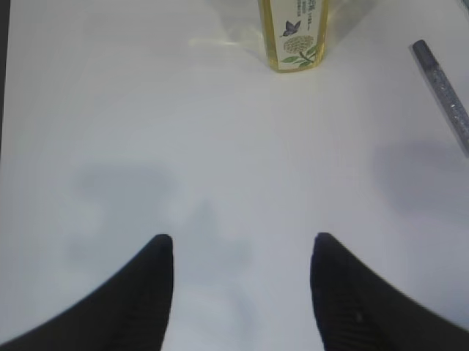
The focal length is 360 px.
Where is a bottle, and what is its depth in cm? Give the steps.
Location: (294, 23)
Opposite edges: (264, 36), (325, 36)
Size in the image = 325 − 264 = 61 px
Real size ≈ 5.9 cm
Depth = focal length × real size ÷ size in the image = 360 × 5.9 ÷ 61 = 34.8 cm
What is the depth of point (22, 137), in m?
0.433
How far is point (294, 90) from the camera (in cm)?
39.1
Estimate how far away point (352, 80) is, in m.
0.383
